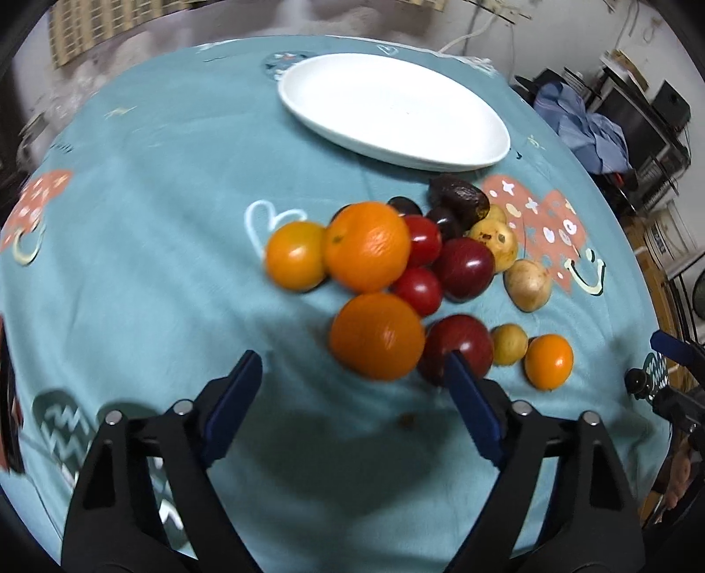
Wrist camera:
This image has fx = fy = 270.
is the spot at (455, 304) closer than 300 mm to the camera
yes
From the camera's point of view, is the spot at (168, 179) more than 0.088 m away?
yes
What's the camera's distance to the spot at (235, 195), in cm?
Its depth is about 17.8 cm.
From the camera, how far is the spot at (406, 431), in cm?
Roughly 12.8 cm from the viewpoint.
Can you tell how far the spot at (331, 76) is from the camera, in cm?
I'd estimate 26.5 cm.
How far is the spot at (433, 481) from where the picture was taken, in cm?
Estimated at 11.5 cm.
